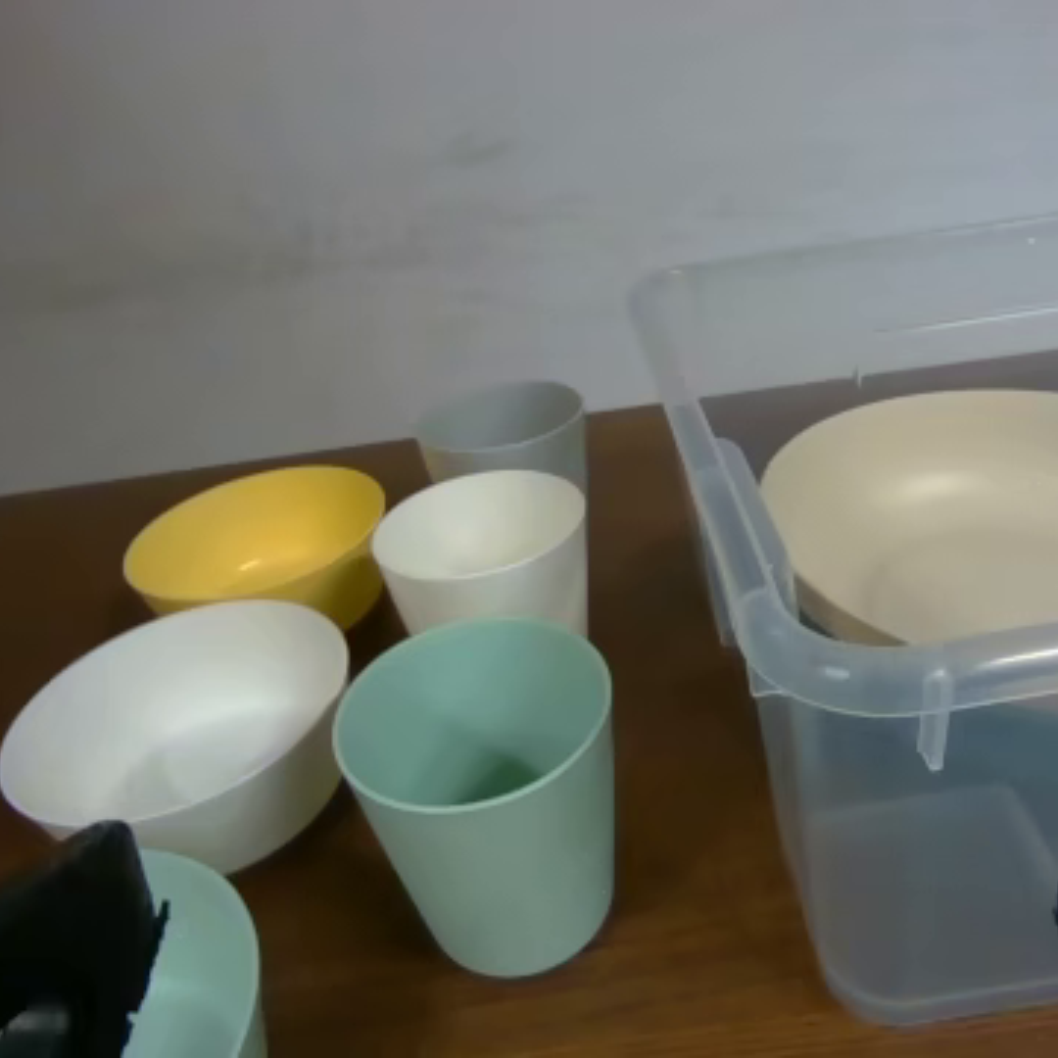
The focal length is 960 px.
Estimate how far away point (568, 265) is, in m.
0.572
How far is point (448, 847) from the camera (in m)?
0.230
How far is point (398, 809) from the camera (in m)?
0.224
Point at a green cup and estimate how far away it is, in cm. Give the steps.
Location: (474, 724)
Endpoints: (469, 624), (479, 971)
Size in the image = √((479 - 469)² + (971 - 624)²) = 347 px
Real size ≈ 9.7 cm
Distance = focal length · real size / size in the image = 960 · 9.7 / 347 = 26.8 cm
